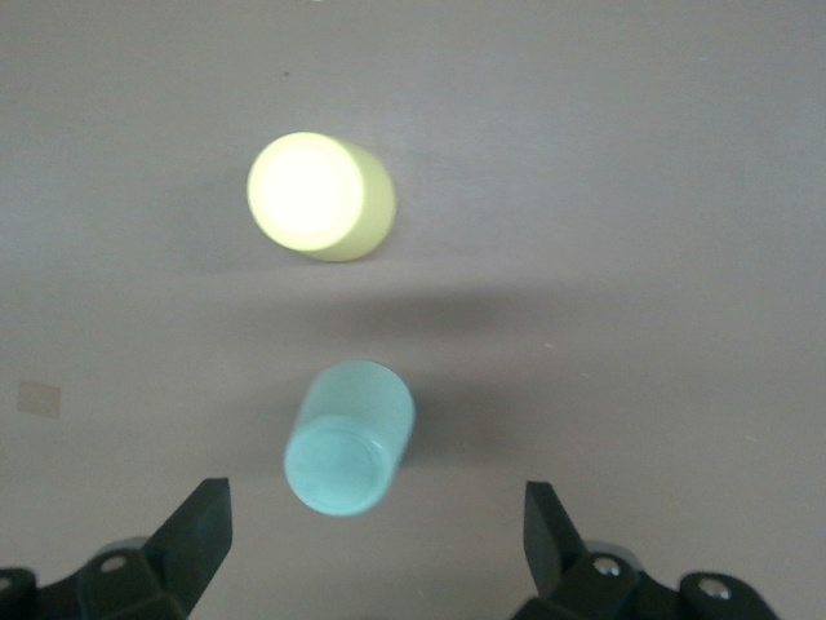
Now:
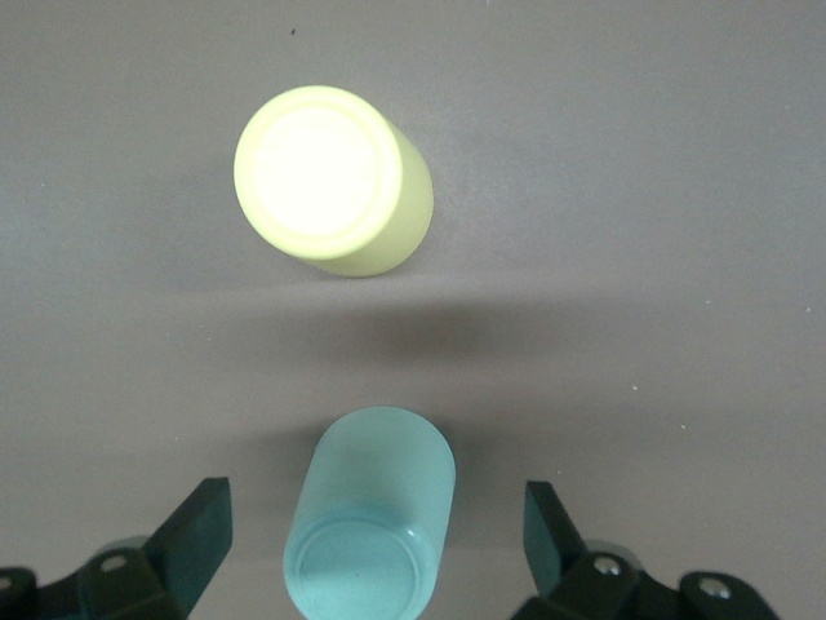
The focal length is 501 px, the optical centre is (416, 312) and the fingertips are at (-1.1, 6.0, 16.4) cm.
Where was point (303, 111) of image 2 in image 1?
[295, 151]
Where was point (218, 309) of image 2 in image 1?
[231, 286]
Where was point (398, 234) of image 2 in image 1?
[366, 231]
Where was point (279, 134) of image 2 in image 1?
[279, 167]
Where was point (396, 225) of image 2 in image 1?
[364, 226]
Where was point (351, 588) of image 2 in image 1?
[332, 476]
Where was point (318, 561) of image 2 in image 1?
[309, 460]
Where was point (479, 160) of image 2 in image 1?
[429, 173]
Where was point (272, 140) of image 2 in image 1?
[275, 170]
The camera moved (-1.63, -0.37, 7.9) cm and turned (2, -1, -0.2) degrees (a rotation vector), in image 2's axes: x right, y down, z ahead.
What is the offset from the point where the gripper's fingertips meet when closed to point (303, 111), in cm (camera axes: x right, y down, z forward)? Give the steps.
Same point in image 1: (295, 151)
Lens distortion: small
Corrected for the turn = (295, 151) rotated by (-2, 1, 0.2) degrees = (306, 170)
Parallax in y = 170 - 111 = 59 px
Pixels from centre = 170 - 312 = -142 px
Depth = (focal length * move down - pixels from centre * move ahead) / parallax = (501 * (-0.37) - (-142) * 7.9) / 59 = (-185.37 - (-1121.8)) / 59 = 936.43 / 59 = 15.9 cm
Right of the camera = (x - centre x) * depth / focal length = (303 - 416) * 15.9 / 501 = -3.6 cm
Down from the camera = (y - centre y) * depth / focal length = (111 - 312) * 15.9 / 501 = -6.4 cm
Offset = (right, down, depth) - fingertips = (-3.6, -6.4, 15.9) - (-1.1, 6.0, 16.4) = (-2.5, -12.4, -0.5) cm
Would closing now pinch that exact spot? no
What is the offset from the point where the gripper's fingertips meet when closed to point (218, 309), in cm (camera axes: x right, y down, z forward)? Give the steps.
Same point in image 1: (231, 286)
Lens distortion: small
Corrected for the turn = (231, 286) rotated by (-2, 1, 0.2) degrees = (241, 303)
Parallax in x = 241 - 218 = 23 px
Pixels from centre = 241 - 416 = -175 px
Depth = (focal length * move right - pixels from centre * move ahead) / parallax = (501 * (-1.63) - (-175) * 7.9) / 23 = (-816.63 - (-1382.5)) / 23 = 565.87 / 23 = 24.6 cm
Right of the camera = (x - centre x) * depth / focal length = (218 - 416) * 24.6 / 501 = -9.7 cm
Down from the camera = (y - centre y) * depth / focal length = (309 - 312) * 24.6 / 501 = -0.1 cm
Offset = (right, down, depth) - fingertips = (-9.7, -0.1, 24.6) - (-1.1, 6.0, 16.4) = (-8.6, -6.1, 8.2) cm
Would closing now pinch that exact spot? no
